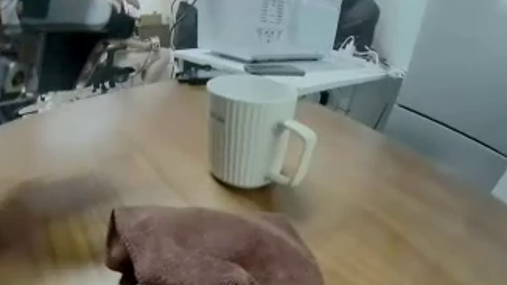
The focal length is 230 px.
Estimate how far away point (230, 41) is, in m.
0.673
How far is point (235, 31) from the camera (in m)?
0.641
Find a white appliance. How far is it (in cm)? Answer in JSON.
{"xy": [254, 14], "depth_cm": 57.6}
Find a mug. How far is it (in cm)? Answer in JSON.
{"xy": [254, 111], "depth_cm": 19.7}
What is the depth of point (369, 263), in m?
0.185
